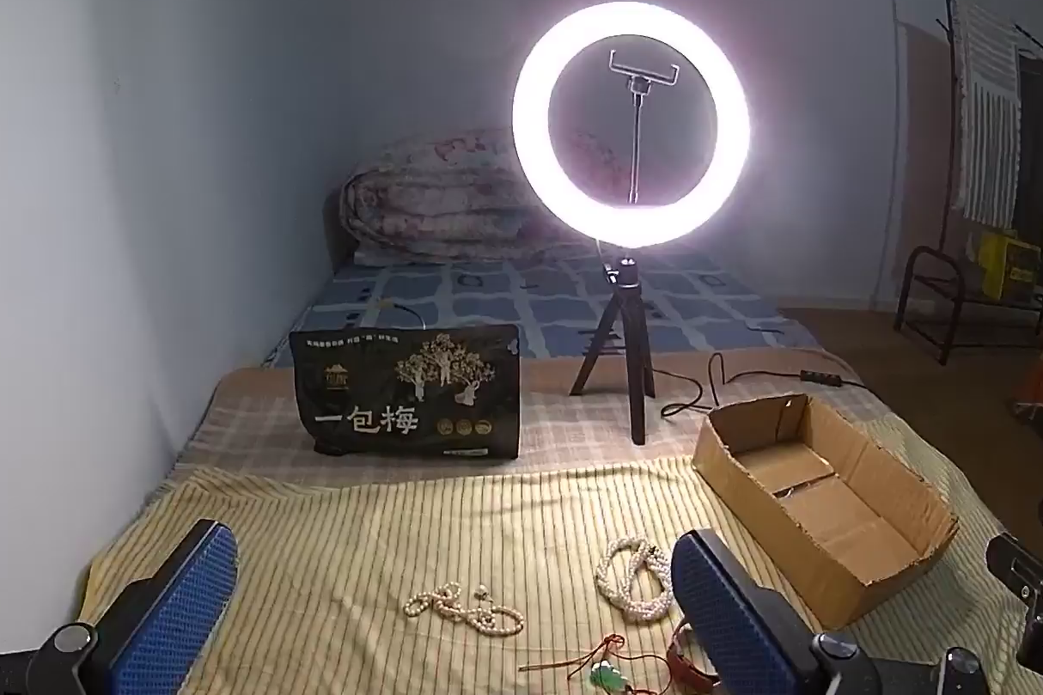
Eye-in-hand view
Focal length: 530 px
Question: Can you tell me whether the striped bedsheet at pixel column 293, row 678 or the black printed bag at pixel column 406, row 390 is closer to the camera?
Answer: striped bedsheet

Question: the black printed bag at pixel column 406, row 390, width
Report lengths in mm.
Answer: 134

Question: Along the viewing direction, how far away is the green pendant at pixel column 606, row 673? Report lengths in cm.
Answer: 32.2

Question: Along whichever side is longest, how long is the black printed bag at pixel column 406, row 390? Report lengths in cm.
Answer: 23.9

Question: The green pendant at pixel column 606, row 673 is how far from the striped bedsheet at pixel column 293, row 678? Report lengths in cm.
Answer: 22.5

